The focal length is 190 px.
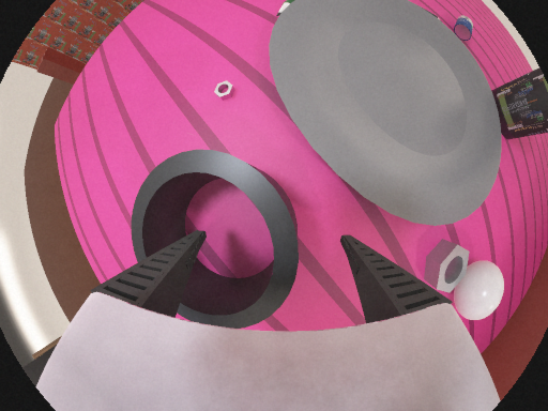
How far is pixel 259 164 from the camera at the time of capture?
0.12 m

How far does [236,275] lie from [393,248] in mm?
122

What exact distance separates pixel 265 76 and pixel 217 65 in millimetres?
45

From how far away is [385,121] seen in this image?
0.11m

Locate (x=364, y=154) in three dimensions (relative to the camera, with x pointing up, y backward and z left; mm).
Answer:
(31, -103, -56)

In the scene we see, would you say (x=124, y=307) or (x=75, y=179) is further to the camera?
(x=75, y=179)

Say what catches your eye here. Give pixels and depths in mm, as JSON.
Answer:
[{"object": "nut", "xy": [224, 87], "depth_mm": 119}, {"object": "plate", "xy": [390, 104], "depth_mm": 105}, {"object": "ball", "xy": [466, 285], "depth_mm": 87}]

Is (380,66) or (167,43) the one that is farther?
(167,43)

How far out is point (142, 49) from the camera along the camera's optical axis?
0.13 meters

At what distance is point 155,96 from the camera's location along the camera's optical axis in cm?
12.9

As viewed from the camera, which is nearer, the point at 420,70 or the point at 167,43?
the point at 420,70

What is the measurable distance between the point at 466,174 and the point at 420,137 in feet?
0.18

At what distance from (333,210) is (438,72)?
0.17 meters

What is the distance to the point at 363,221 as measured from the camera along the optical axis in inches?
4.70

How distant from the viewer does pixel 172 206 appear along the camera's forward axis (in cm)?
11.1

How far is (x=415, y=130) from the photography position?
104mm

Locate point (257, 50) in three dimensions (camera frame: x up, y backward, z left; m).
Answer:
(0.127, -0.116, 0.014)

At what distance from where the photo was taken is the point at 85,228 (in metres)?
0.16
